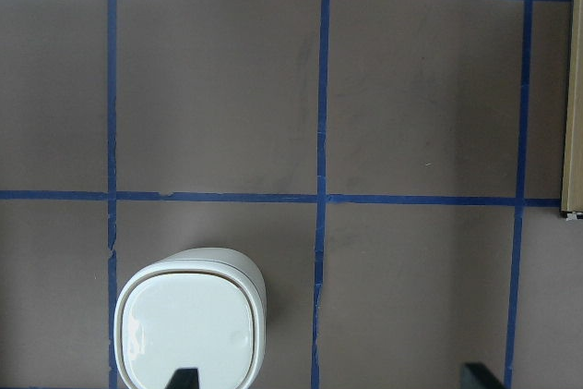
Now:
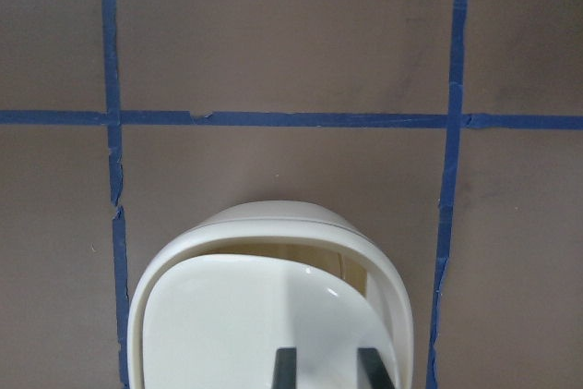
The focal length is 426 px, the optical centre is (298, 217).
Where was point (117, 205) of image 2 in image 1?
[112, 250]
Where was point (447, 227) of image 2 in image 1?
[320, 264]
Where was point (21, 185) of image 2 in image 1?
[52, 236]
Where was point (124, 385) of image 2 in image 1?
[111, 368]
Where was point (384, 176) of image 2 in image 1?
[279, 232]
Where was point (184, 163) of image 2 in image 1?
[154, 223]
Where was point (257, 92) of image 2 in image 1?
[200, 181]
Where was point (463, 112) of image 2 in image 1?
[327, 193]
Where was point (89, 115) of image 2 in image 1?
[96, 194]
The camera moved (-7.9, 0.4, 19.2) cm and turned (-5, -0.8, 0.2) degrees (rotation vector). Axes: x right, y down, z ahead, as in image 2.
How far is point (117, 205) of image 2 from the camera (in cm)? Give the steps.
Same point in image 1: (112, 250)
Lens distortion: small
With the camera's turn undone = (112, 250) rotated by (5, 0.8, -0.2) degrees = (120, 213)
Parallax in y = 213 - 205 = 8 px, too small to triangulate
Depth ~ 31.5 cm
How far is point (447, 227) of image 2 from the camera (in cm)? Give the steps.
Same point in image 1: (320, 264)
Lens distortion: small
With the camera's turn undone = (320, 264) rotated by (5, 0.8, -0.2) degrees = (326, 227)
Parallax in x = 326 - 447 = -121 px
Pixels from centre = 326 - 298 = 28 px
Depth = (focal length * move right - pixels from centre * move ahead) / parallax = (426 * (-7.9) - 28 * 19.2) / (-121) = (-3365.4 - 537.6) / (-121) = -3903 / (-121) = 32.3 cm
